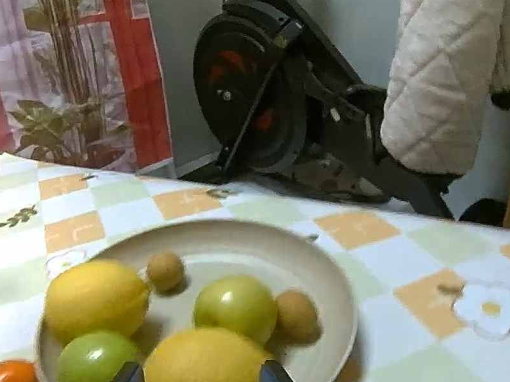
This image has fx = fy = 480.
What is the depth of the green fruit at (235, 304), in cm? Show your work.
Actual size ~ 4.5 cm
Edges: (199, 294), (276, 316)
Size in the image = sqrt((276 - 199)**2 + (316 - 294)**2) = 80 px
Distance = focal length * actual size / size in the image = 480 * 4.5 / 80 = 27.0 cm
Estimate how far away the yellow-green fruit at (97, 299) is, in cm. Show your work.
Actual size ~ 6.3 cm
Edges: (45, 306), (148, 293)
Size in the image = sqrt((148 - 45)**2 + (306 - 293)**2) = 104 px
Distance = focal length * actual size / size in the image = 480 * 6.3 / 104 = 29.1 cm
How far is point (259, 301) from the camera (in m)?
0.258
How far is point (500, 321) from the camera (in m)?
0.269
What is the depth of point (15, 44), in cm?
88.1
